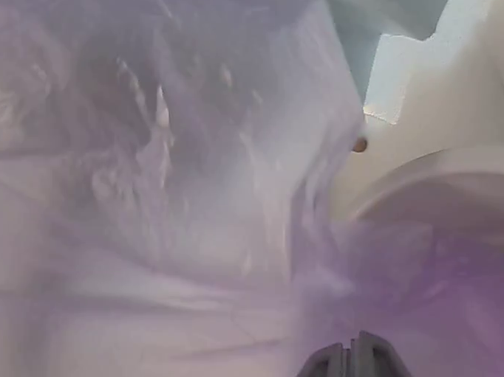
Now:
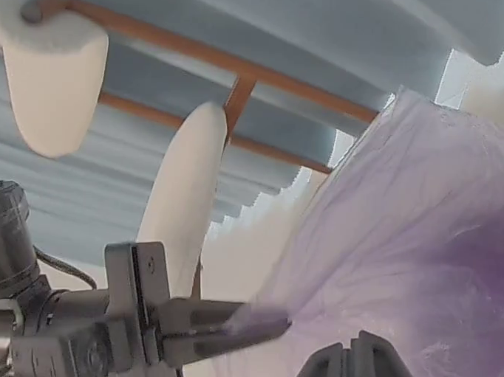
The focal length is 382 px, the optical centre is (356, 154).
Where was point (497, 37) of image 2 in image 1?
[430, 0]
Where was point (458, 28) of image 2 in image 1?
out of view
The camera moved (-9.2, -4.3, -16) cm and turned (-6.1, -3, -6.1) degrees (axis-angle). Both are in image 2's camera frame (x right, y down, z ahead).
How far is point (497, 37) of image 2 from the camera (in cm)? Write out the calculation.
Match in image 1: (430, 0)
Lens distortion: too large to triangulate
Depth ≈ 61.7 cm
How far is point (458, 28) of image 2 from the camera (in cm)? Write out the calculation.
Match in image 1: out of view, so can't triangulate
Depth ≈ 57.8 cm
